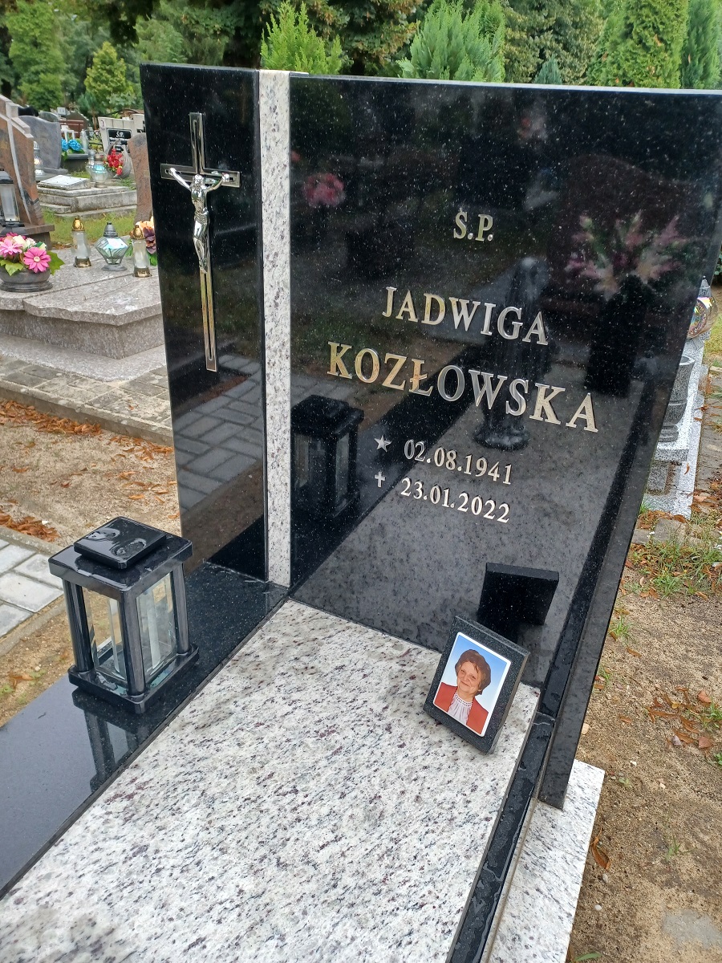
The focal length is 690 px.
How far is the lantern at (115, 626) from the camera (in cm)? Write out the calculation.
Edge pixels: (131, 519), (131, 710)
True span ≈ 28.2 cm
Span in pixels = 710 - 519 = 191 px
Distance from the camera = focal length * true span / span in pixels = 690 * 28.2 / 191 = 101.9 cm
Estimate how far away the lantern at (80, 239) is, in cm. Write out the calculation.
Edge pixels: (75, 217), (84, 267)
True span ≈ 27.1 cm
Span in pixels = sqrt((84 - 75)^2 + (267 - 217)^2) = 51 px
Distance from the camera = focal length * true span / span in pixels = 690 * 27.1 / 51 = 366.6 cm
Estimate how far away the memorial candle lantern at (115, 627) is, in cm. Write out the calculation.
Edge pixels: (131, 519), (131, 710)
True span ≈ 28.2 cm
Span in pixels = 710 - 519 = 191 px
Distance from the camera = focal length * true span / span in pixels = 690 * 28.2 / 191 = 101.9 cm
